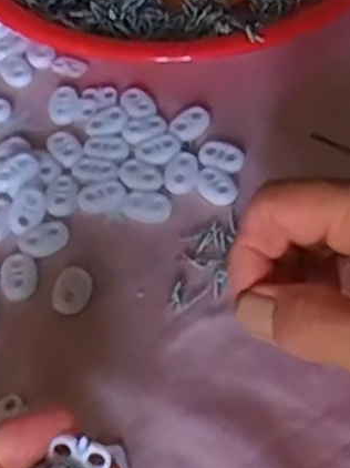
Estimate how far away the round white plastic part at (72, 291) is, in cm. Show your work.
Edge pixels: (72, 266), (72, 316)
Real size ≈ 2.1 cm
Size in the image = 316 - 266 = 50 px
Focal length ≈ 850 px
Depth = focal length × real size / size in the image = 850 × 2.1 / 50 = 35.7 cm
